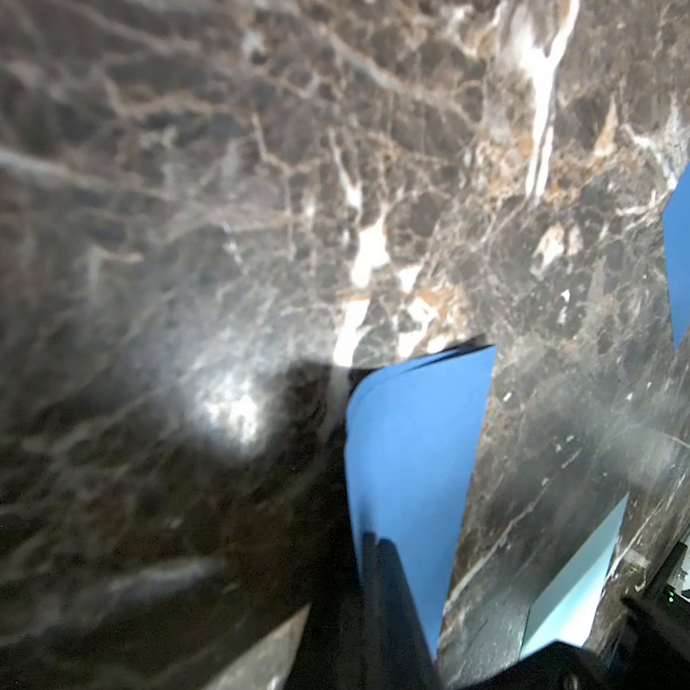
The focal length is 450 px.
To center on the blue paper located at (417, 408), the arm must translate right.
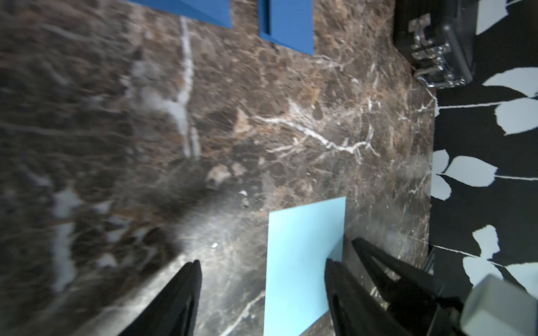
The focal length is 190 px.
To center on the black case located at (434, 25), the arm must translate right.
